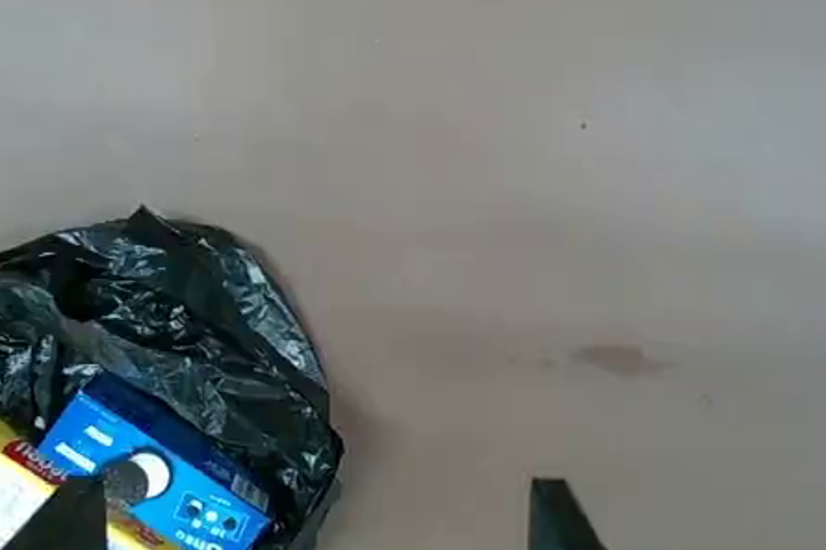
Suppose the image is cut in two down the middle and only the right piece is saved. Is the part of the black bag at (190, 301) in the saved piece? Answer in JSON.
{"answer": "no"}
Which side edge, left or right, would the blue snack at (164, 478) leave the frame through if it took the longest horizontal path out? Answer in JSON.
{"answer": "right"}
Was the camera aimed too far right to have the blue snack at (164, 478) centred? Answer in JSON.
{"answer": "yes"}
